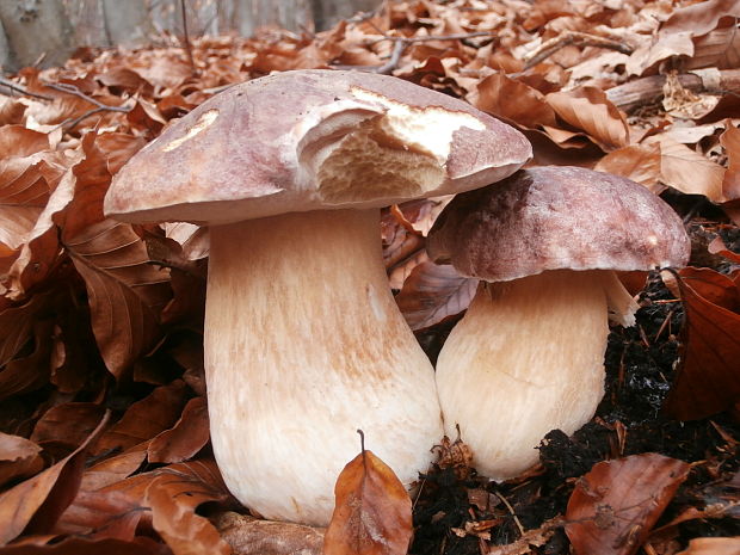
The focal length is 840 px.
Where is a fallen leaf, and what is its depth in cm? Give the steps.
Location: (145, 419)
Endpoints: (94, 452), (184, 390)
Size in pixels = sqrt((184 - 94)^2 + (452 - 390)^2) = 109 px
Actual size ≈ 4.5 cm
Distance = focal length * actual size / size in pixels = 840 * 4.5 / 109 = 34.7 cm
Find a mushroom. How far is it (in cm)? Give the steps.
Location: (309, 267)
Endpoints: (298, 518), (320, 71)
Size in pixels = sqrt((320 - 298)^2 + (518 - 71)^2) = 448 px
Actual size ≈ 15.4 cm
Distance = focal length * actual size / size in pixels = 840 * 15.4 / 448 = 28.9 cm
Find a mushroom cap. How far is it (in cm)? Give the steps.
Location: (312, 152)
Endpoints: (115, 177), (516, 130)
Size in pixels = sqrt((516 - 115)^2 + (177 - 130)^2) = 404 px
Actual size ≈ 12.7 cm
Distance = focal length * actual size / size in pixels = 840 * 12.7 / 404 = 26.4 cm
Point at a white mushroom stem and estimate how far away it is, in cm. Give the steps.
Location: (310, 362)
Endpoints: (294, 214), (327, 522)
Size in pixels = sqrt((327 - 294)^2 + (522 - 214)^2) = 310 px
Actual size ≈ 10.9 cm
Distance = focal length * actual size / size in pixels = 840 * 10.9 / 310 = 29.5 cm
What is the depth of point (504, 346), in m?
0.30
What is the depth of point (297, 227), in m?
0.29
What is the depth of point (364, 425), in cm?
29.2
